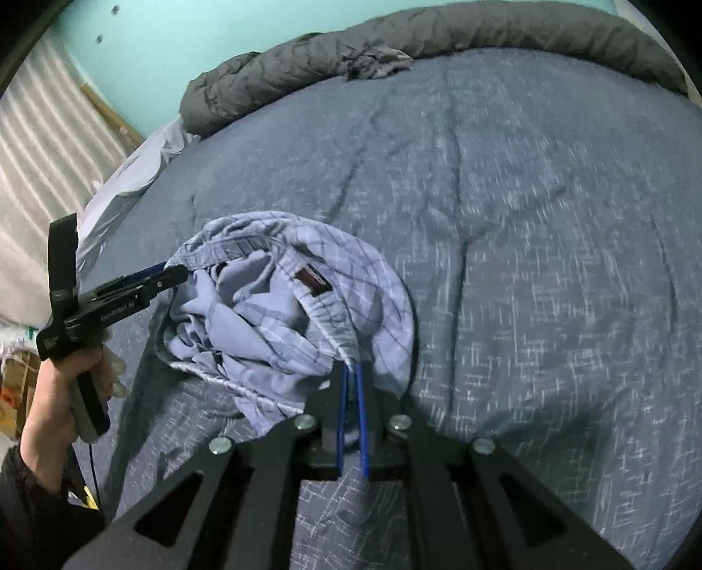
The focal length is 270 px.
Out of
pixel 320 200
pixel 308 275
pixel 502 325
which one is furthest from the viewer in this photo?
pixel 320 200

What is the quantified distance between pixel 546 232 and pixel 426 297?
98mm

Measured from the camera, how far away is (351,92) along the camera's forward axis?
430mm

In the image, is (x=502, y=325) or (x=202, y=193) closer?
(x=502, y=325)

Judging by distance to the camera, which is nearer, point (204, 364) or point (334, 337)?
point (334, 337)

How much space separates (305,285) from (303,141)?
30.1 cm

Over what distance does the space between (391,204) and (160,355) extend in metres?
0.241

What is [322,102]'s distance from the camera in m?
0.450

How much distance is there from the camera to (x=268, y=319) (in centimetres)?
16.3

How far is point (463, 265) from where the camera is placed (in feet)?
0.511

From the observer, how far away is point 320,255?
6.34 inches

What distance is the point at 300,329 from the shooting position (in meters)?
0.160

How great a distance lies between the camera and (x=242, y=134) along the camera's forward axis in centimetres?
54.5

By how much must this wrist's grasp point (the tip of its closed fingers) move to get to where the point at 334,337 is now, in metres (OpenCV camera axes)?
(-0.009, -0.017, 0.004)

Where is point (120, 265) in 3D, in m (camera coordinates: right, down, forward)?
(-0.526, -0.078, 0.444)

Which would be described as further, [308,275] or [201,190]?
[201,190]

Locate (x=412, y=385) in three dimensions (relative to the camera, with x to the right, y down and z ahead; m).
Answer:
(0.033, 0.046, 0.135)

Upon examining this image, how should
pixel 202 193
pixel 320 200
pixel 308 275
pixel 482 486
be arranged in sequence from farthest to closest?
1. pixel 202 193
2. pixel 320 200
3. pixel 308 275
4. pixel 482 486

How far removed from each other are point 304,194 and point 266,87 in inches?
25.54

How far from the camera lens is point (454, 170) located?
0.200 meters

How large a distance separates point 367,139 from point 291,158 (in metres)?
0.109

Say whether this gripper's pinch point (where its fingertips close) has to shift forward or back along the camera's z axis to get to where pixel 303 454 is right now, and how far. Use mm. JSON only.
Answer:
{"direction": "back", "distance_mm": 61}

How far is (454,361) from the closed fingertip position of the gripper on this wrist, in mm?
54

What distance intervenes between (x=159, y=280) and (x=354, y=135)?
283 millimetres

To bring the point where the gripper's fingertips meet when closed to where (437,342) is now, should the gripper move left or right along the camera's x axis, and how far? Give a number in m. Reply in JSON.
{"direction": "right", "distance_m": 0.047}

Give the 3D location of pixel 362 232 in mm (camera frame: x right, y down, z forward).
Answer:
(9, -51, 202)

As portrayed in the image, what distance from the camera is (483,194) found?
175 millimetres
